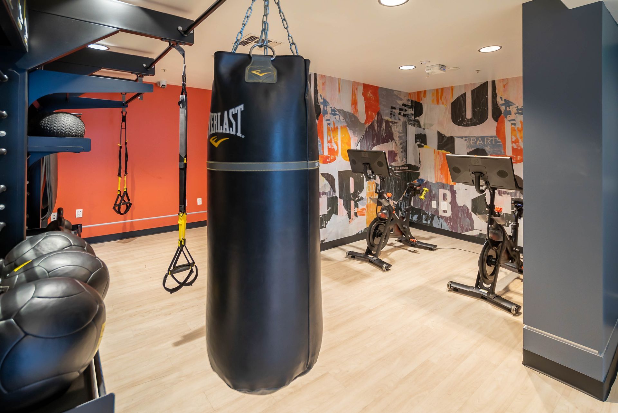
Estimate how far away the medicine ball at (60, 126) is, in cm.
152.1
